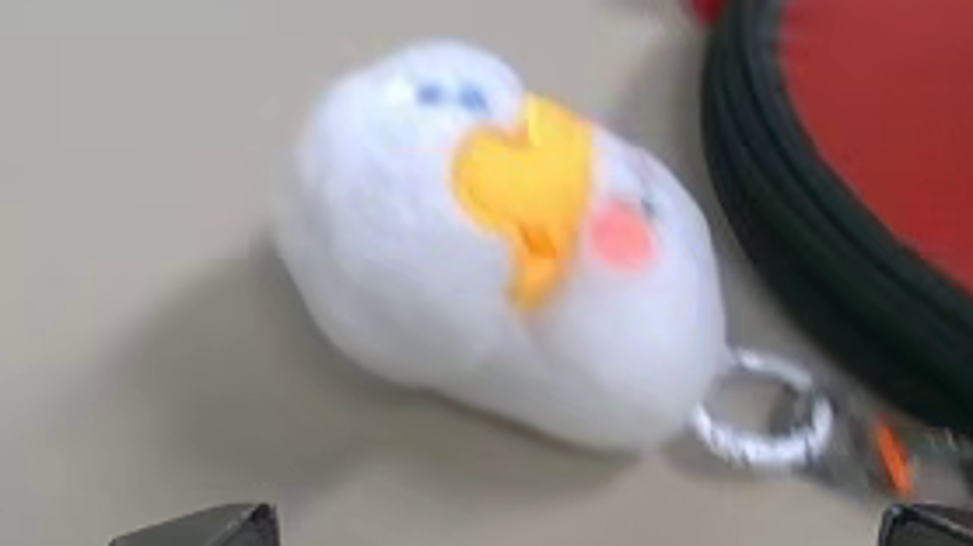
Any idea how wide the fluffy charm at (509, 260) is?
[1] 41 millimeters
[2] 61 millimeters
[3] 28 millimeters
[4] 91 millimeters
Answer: 1
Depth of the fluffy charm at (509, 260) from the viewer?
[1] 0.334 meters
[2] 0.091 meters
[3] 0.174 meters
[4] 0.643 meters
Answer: 3
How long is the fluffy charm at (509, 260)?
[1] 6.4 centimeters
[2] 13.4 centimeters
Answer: 1
